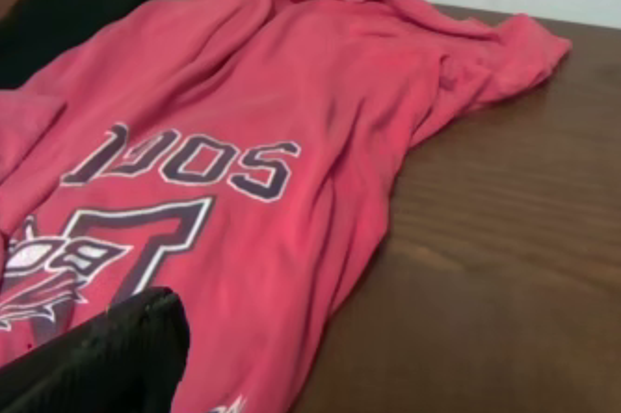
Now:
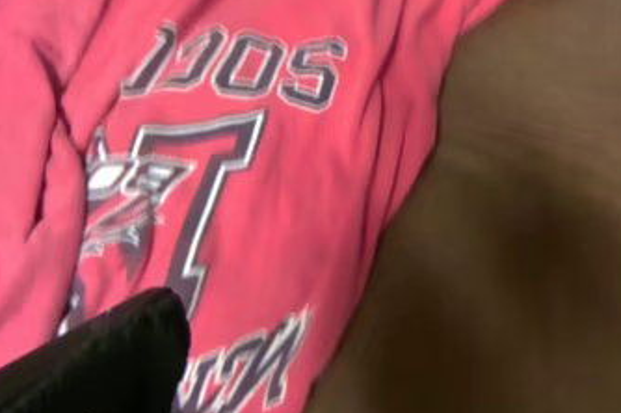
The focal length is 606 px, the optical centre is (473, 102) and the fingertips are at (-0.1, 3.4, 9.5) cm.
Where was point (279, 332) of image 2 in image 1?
out of view
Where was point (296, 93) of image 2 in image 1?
[247, 183]
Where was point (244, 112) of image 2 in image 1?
[190, 200]
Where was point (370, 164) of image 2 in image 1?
[319, 251]
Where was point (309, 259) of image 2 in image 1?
[247, 343]
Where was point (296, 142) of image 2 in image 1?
[242, 228]
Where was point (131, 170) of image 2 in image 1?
[59, 249]
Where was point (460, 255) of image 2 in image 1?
[411, 343]
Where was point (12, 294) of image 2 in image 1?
out of view
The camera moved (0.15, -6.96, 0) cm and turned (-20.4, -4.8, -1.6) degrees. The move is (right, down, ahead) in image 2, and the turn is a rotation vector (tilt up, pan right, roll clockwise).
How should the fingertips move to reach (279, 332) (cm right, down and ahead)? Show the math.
Match in image 1: out of view, so can't triangulate
Estimated depth ≈ 25.5 cm
Right of the camera = (x − centre x) × depth ÷ focal length = (279 − 473) × 25.5 ÷ 606 = -8.2 cm
Down from the camera = (y − centre y) × depth ÷ focal length = (332 − 102) × 25.5 ÷ 606 = 9.7 cm
Offset = (right, down, depth) − fingertips = (-8.2, 9.7, 25.5) − (-0.1, 3.4, 9.5) = (-8.1, 6.3, 16.0) cm
Between the fingers? no
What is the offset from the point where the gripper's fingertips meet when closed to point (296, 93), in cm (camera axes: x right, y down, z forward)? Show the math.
Match in image 1: (247, 183)
Lens distortion: small
Corrected for the turn = (247, 183) rotated by (20.4, 4.8, 1.6) degrees = (301, -41)
Parallax in y = -41 − 93 = -134 px
Pixels from centre = -41 − 102 = -143 px
Depth = (focal length × move down − pixels from centre × move ahead) ÷ parallax = (606 × (-6.96) − (-143) × 0) ÷ (-134) = (-4217.76 − 0) ÷ (-134) = -4217.76 ÷ (-134) = 31.5 cm
Right of the camera = (x − centre x) × depth ÷ focal length = (296 − 473) × 31.5 ÷ 606 = -9.2 cm
Down from the camera = (y − centre y) × depth ÷ focal length = (93 − 102) × 31.5 ÷ 606 = -0.5 cm
Offset = (right, down, depth) − fingertips = (-9.2, -0.5, 31.5) − (-0.1, 3.4, 9.5) = (-9.1, -3.9, 22.0) cm
Between the fingers? no
